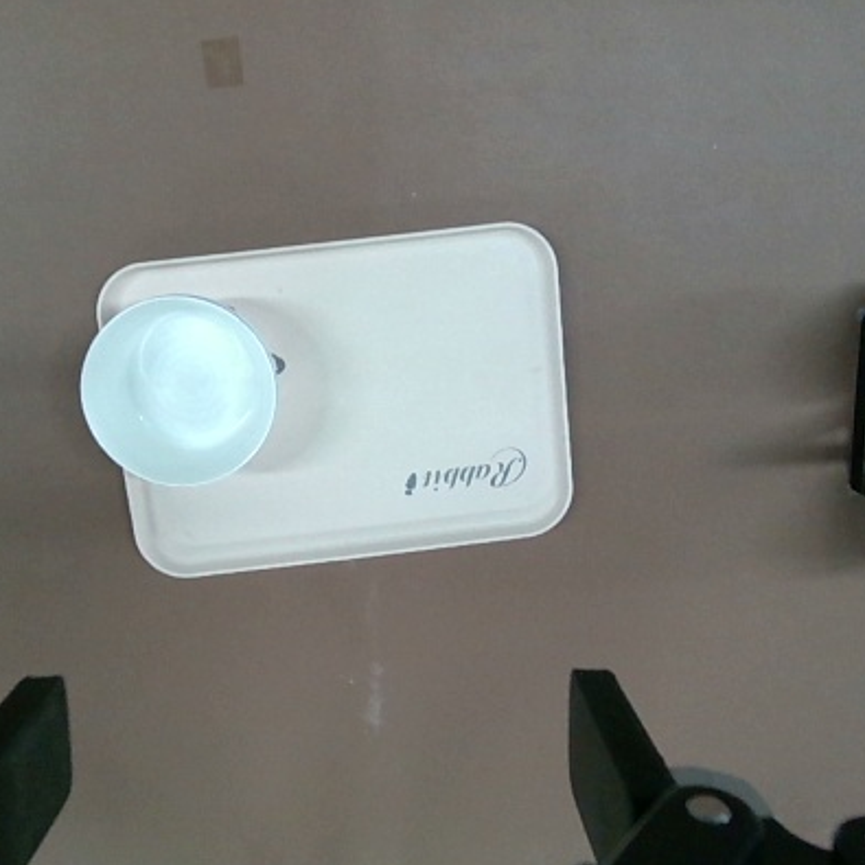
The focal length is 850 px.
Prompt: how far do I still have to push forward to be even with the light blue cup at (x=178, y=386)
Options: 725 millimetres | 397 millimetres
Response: 397 millimetres

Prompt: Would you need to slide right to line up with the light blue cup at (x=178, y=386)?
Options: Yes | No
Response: No

